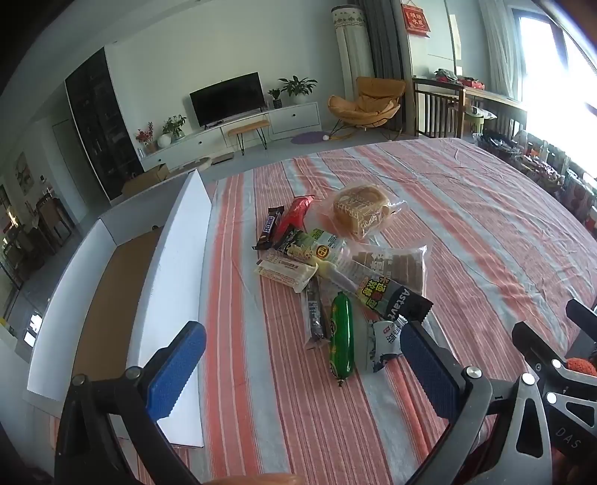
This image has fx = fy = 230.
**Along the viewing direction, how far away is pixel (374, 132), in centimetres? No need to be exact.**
225 cm

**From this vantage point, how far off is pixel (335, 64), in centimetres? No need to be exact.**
212 cm

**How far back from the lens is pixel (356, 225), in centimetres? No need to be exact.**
32 cm

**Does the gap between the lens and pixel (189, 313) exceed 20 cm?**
Yes

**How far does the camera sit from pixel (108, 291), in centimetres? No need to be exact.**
34 cm

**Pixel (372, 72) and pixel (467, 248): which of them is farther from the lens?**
Pixel (372, 72)

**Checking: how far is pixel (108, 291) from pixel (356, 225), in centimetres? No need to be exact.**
49 cm

